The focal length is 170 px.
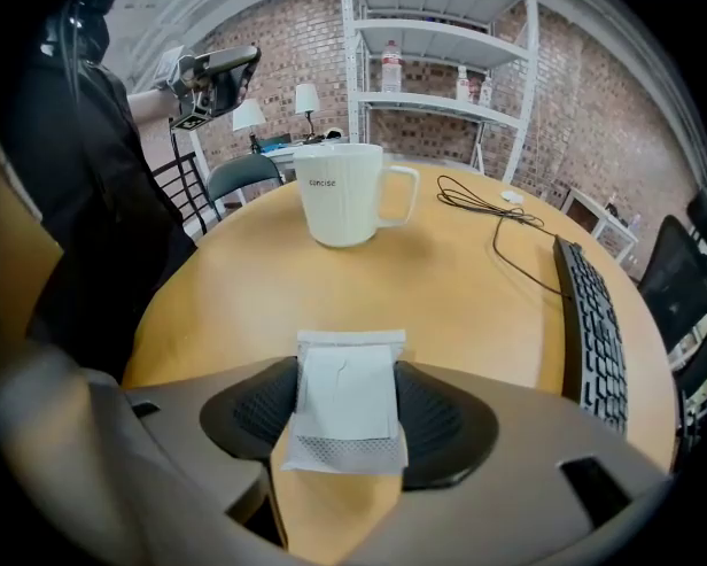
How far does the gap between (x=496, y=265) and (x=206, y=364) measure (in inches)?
11.12

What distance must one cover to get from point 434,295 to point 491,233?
15.7 cm

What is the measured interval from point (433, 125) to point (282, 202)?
4.922 ft

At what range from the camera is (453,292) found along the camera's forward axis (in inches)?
5.38

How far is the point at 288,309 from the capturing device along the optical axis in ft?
0.441

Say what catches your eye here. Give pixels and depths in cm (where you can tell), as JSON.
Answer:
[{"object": "mug", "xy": [342, 195], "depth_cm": 14.1}, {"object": "flat white packet", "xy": [347, 401]}]

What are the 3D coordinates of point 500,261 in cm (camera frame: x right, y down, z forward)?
(16.5, -2.3, 16.0)

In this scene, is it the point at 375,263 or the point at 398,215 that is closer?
the point at 375,263

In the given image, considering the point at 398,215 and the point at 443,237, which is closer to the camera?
the point at 443,237

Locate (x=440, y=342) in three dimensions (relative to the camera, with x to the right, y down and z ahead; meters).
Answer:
(0.059, 0.041, 0.109)

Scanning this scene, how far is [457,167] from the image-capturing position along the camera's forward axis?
3.353 feet

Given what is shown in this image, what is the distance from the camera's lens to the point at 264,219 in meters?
0.244

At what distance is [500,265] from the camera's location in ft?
0.508

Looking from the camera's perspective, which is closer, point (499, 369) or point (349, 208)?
point (499, 369)

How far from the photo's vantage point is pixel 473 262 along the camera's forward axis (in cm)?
16.0

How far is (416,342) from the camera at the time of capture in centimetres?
11.1

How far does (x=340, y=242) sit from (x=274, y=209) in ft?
0.564

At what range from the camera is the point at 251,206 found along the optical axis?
294mm
